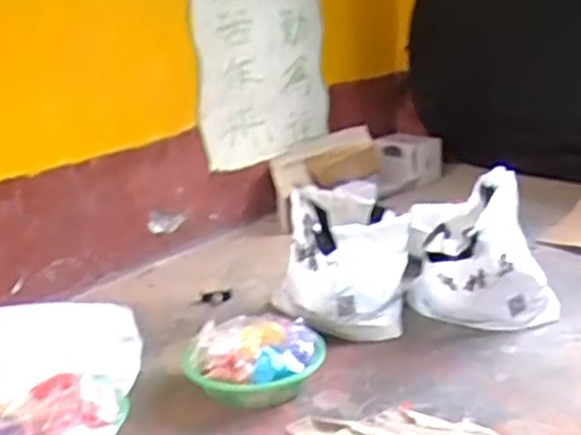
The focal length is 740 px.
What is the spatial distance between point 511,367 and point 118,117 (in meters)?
1.128

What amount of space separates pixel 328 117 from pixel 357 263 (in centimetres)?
111.2

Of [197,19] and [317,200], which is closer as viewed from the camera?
[317,200]

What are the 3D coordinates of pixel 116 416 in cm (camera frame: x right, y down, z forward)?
(-25.9, 29.5, 109.7)

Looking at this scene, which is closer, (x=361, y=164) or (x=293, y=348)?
(x=293, y=348)

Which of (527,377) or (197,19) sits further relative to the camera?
(197,19)

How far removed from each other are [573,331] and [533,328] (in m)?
0.080

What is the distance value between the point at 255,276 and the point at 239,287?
0.056 meters

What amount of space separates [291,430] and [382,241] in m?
0.576

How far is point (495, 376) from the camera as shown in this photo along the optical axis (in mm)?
1308

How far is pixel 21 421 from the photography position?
41.71 inches

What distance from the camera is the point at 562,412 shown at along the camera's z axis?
46.89 inches

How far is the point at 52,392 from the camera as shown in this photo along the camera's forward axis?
1.137 m

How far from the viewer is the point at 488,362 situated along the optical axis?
4.449 feet

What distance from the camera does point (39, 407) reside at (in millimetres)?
1119

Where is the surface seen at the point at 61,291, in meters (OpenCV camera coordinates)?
(-0.543, 0.175, 1.754)

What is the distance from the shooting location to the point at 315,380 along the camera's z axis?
127.0cm

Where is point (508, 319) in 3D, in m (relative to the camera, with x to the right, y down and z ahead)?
(0.439, 0.207, 1.476)

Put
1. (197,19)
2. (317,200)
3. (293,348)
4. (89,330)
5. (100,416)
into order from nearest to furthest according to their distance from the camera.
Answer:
(100,416)
(293,348)
(89,330)
(317,200)
(197,19)

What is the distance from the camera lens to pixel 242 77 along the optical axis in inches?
86.47

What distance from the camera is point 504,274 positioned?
141.9 centimetres

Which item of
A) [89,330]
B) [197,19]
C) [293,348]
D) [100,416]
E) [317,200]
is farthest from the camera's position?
[197,19]

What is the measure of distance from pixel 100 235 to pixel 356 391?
0.895 metres
